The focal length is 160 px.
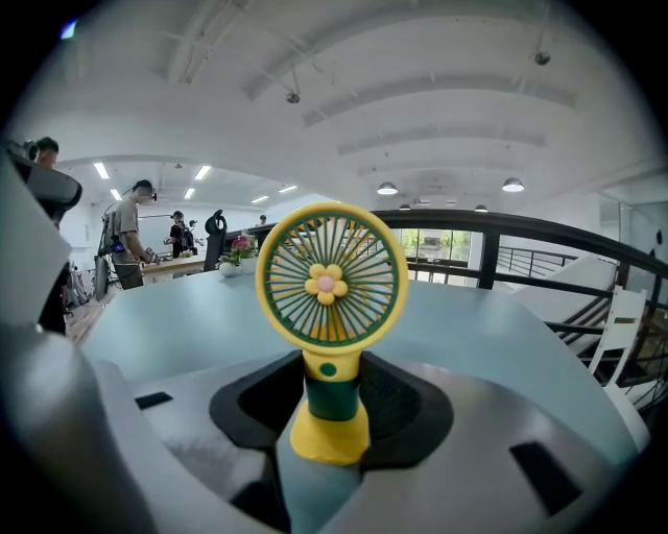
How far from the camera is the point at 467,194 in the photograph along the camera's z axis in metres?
3.782

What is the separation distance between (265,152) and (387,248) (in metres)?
3.229

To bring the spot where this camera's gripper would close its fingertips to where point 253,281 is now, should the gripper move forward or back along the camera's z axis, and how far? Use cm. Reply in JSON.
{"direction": "forward", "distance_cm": 39.9}

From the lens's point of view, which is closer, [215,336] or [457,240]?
[215,336]

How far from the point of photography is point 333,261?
7.9 centimetres

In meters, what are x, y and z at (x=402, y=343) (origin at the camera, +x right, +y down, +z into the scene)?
(0.096, 0.102, 0.199)

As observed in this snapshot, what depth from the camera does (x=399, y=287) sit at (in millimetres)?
70

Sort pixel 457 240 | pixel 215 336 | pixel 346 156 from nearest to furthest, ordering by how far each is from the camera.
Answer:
pixel 215 336 < pixel 346 156 < pixel 457 240

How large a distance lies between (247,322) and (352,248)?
0.256m

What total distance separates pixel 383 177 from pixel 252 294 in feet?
17.336

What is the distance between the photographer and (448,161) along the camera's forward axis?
10.048 ft

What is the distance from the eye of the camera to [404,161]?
3525 millimetres

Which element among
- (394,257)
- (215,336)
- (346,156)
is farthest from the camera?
(346,156)

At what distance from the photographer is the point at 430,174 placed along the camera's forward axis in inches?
147.37

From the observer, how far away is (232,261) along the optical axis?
1.814 feet

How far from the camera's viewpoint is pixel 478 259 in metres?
4.465

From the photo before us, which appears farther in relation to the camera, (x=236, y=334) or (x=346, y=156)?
(x=346, y=156)

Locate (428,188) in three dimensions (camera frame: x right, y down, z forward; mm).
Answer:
(3096, -2722, 4361)

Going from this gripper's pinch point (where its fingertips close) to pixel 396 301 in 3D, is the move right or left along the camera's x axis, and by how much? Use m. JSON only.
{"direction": "right", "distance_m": 0.036}

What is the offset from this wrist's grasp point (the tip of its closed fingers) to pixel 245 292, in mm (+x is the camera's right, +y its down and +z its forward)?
(-237, 6, 294)

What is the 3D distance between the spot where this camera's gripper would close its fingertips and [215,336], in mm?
205

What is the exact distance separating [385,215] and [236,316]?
612 mm

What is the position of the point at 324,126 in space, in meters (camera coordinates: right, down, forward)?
(-0.214, -3.125, 2.691)

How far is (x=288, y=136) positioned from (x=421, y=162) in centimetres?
337.5

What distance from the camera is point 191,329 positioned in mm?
207

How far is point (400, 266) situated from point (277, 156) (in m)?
3.347
